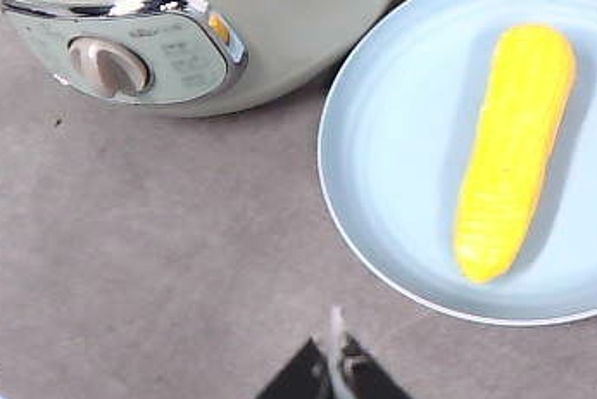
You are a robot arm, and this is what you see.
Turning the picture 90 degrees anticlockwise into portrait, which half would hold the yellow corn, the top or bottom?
top
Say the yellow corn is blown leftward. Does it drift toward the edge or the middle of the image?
the middle
